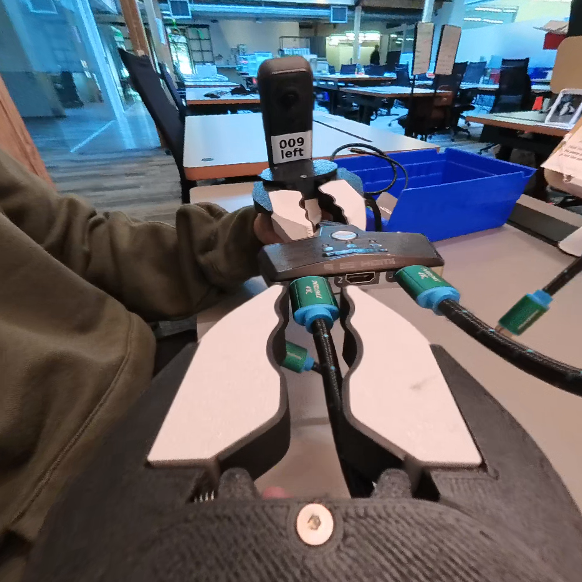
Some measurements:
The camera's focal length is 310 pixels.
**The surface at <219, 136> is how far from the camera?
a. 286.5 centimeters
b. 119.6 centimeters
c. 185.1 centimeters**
b. 119.6 centimeters

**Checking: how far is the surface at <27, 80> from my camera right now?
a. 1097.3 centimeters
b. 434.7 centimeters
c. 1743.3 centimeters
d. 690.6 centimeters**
b. 434.7 centimeters

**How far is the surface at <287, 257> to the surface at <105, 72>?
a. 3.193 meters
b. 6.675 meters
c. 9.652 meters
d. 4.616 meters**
b. 6.675 meters

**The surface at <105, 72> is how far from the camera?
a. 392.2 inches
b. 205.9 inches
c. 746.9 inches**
b. 205.9 inches

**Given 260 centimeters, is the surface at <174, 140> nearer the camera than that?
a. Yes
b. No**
a. Yes

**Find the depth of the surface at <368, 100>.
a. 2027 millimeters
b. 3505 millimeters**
b. 3505 millimeters

